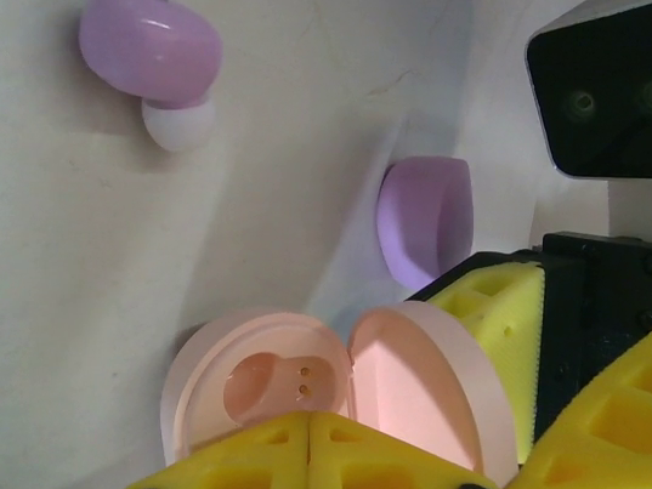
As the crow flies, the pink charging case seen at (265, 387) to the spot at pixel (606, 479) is 2.4 inches.
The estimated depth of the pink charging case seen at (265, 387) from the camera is 3.9 inches.
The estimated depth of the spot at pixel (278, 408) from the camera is 4.0 inches.
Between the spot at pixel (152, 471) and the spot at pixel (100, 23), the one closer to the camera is the spot at pixel (100, 23).
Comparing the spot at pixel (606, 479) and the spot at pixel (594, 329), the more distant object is the spot at pixel (594, 329).
